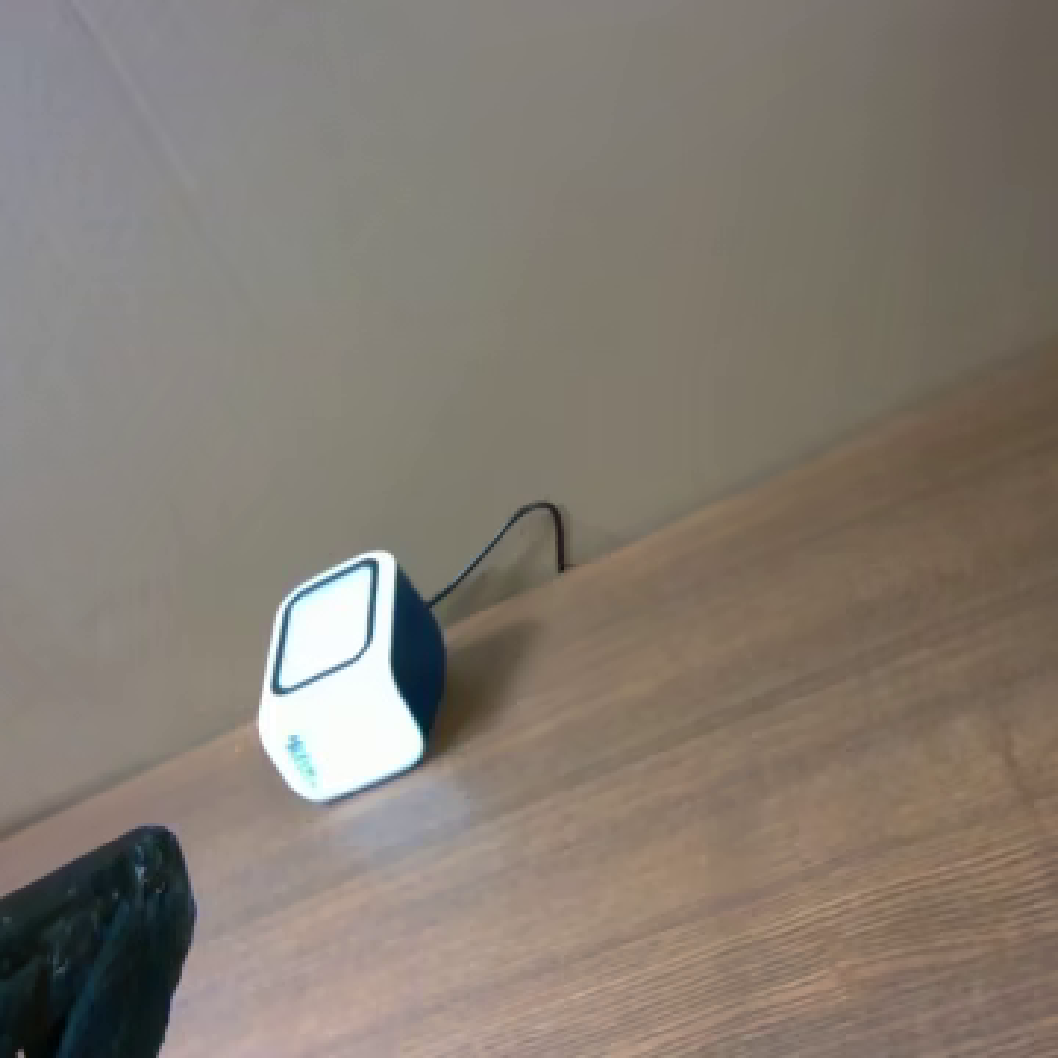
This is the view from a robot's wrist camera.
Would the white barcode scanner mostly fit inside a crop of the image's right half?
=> No
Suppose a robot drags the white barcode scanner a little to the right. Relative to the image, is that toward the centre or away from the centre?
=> Toward the centre
